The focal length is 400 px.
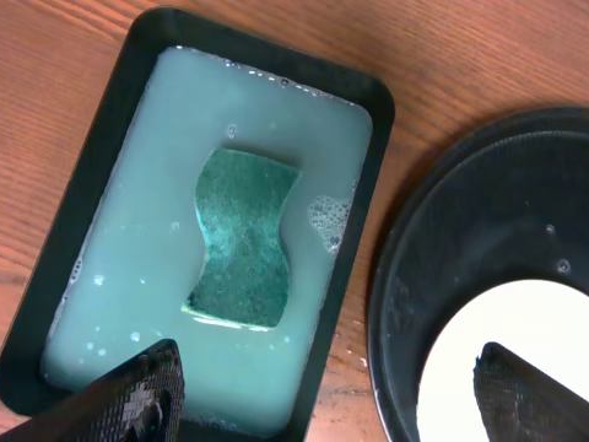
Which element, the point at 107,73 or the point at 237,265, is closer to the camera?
the point at 237,265

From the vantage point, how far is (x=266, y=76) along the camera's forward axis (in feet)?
1.01

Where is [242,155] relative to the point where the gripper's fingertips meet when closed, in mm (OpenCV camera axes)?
(-43, -79, 181)

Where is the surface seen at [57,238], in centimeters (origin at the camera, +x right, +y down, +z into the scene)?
(-14.7, 1.1, 26.1)

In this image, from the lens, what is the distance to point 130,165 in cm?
29.7

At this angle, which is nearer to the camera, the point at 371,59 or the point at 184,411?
the point at 184,411

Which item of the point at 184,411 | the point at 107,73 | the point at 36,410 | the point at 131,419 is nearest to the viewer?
the point at 131,419

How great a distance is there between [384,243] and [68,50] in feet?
0.91

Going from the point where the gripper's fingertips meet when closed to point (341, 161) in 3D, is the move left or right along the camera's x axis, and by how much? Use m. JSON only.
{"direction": "right", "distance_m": 0.029}

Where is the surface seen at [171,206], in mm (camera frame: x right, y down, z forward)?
(-88, -10, 296)

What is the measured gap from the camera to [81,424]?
2.44 inches

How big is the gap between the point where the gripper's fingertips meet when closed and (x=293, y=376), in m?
0.21

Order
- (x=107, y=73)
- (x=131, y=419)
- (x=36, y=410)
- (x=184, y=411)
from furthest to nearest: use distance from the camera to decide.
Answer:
(x=107, y=73) > (x=184, y=411) > (x=36, y=410) > (x=131, y=419)

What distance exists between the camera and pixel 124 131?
0.30 meters

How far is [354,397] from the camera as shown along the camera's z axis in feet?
0.97

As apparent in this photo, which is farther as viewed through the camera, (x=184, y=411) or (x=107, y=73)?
(x=107, y=73)

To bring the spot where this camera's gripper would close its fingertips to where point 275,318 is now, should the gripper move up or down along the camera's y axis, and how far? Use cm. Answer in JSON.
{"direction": "down", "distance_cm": 3.0}

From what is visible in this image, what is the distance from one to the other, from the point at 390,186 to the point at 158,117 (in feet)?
0.60

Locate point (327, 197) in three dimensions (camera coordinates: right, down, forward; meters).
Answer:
(0.025, -0.018, 0.302)

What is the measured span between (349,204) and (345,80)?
9.1 centimetres

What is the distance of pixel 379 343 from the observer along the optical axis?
0.941 ft

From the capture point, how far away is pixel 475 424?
29.1cm

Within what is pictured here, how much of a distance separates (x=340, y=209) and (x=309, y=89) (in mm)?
96

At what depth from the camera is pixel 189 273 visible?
29.1 centimetres

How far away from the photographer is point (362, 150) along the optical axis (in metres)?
0.31

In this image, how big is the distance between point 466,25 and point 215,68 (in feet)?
0.72

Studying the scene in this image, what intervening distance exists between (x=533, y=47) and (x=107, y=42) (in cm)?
35.5
